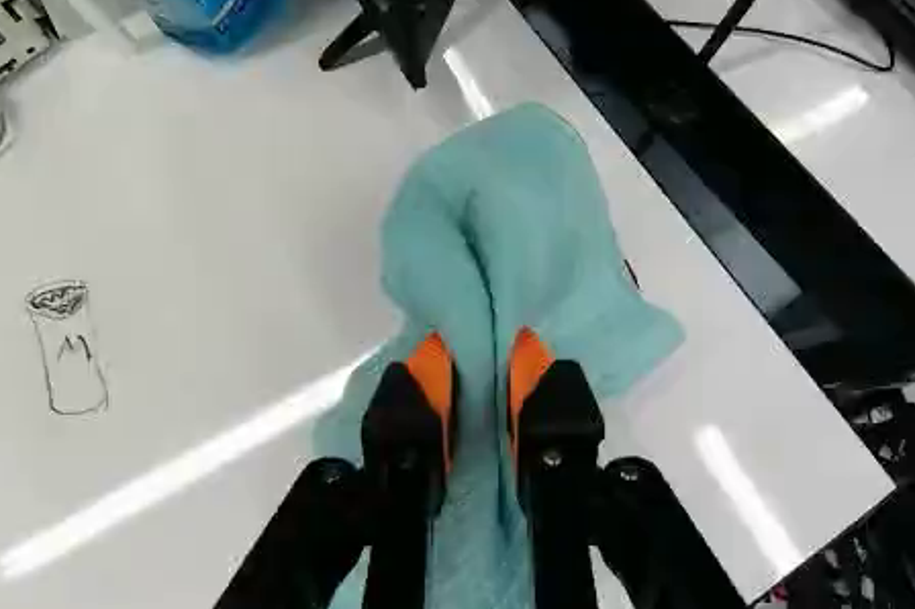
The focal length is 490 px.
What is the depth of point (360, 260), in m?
0.316
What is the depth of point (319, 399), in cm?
28.8
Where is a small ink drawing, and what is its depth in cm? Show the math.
Pixel: (68, 348)
Edge pixels: (41, 354), (93, 344)
Size in pixels = sqrt((93 - 41)^2 + (354 - 344)^2) = 53 px
Physical size ≈ 3.3 cm
Distance = focal length * physical size / size in pixels = 490 * 3.3 / 53 = 30.5 cm
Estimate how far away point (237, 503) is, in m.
0.270
